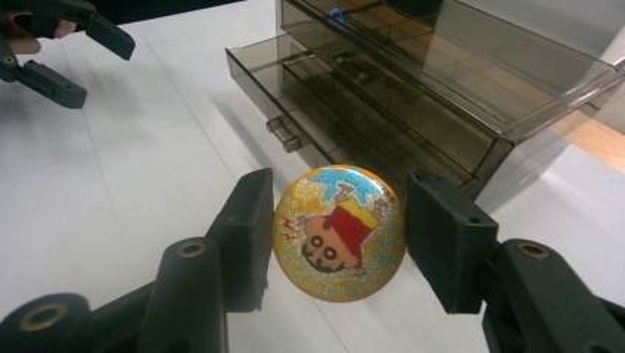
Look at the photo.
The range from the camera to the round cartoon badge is 3 inches.
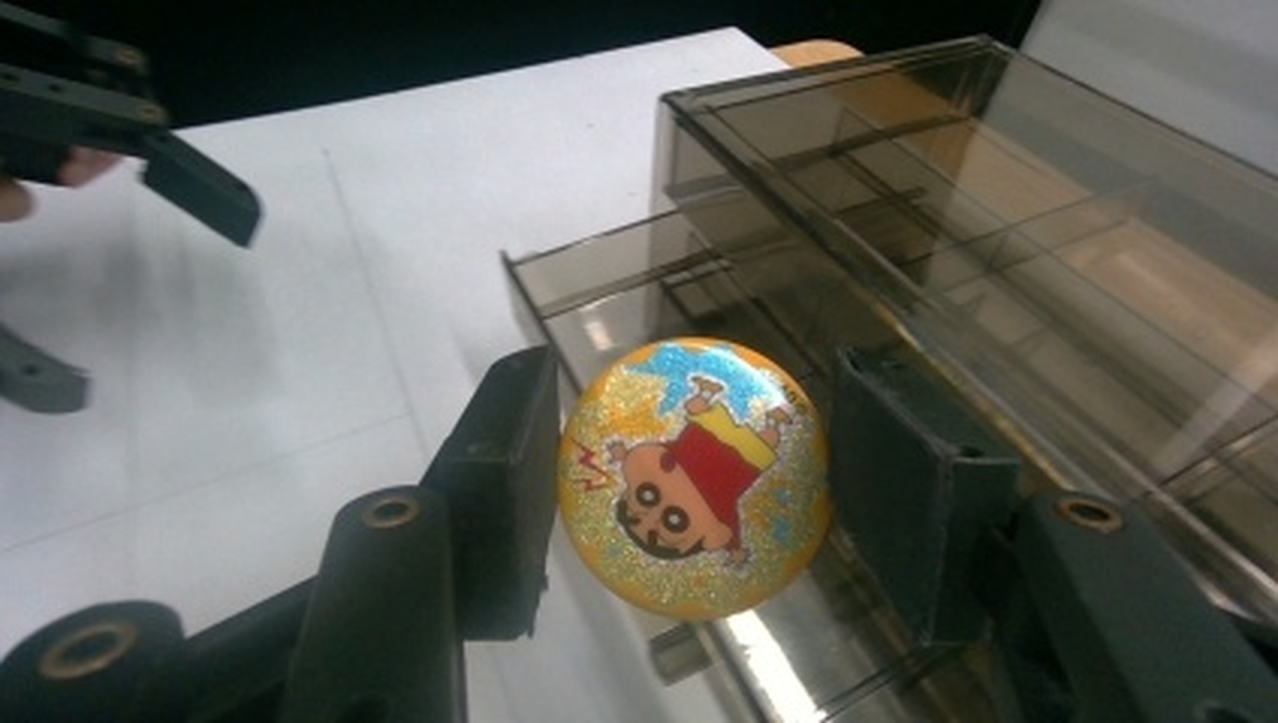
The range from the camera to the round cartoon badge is 3 inches.
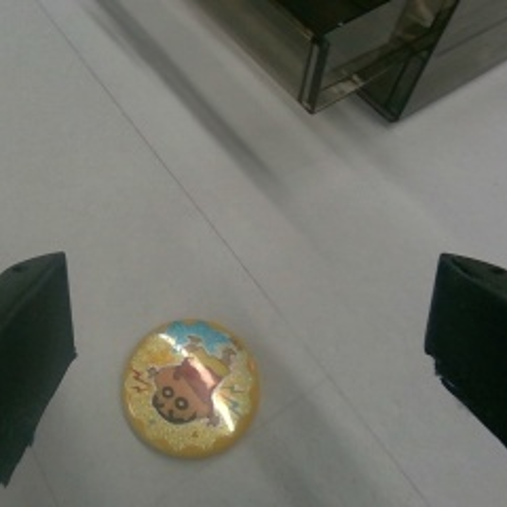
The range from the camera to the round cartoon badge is 6 inches.
